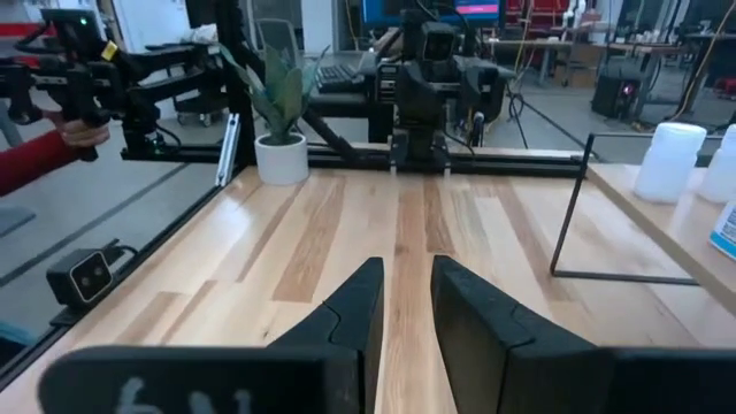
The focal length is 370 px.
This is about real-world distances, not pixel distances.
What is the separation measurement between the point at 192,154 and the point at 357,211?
551 mm

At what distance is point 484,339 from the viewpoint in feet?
0.23

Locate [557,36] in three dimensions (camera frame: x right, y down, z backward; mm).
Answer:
(1986, -1874, -3959)

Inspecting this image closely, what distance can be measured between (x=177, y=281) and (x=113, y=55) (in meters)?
0.64

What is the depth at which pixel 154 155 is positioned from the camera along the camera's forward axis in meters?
0.91

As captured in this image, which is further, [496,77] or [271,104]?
[271,104]

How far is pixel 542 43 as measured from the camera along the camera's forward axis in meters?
3.97

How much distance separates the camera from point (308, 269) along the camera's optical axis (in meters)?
0.45

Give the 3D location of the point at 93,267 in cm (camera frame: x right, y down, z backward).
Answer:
(-29.9, 6.1, -39.5)

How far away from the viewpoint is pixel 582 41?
3945 mm

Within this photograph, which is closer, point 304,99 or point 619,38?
point 304,99

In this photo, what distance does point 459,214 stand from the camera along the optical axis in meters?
0.58

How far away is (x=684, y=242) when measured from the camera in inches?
10.29

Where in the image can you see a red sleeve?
(47,145)

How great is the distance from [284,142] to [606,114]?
13.458 ft

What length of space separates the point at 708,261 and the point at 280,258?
0.41m

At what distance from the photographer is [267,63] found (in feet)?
2.30
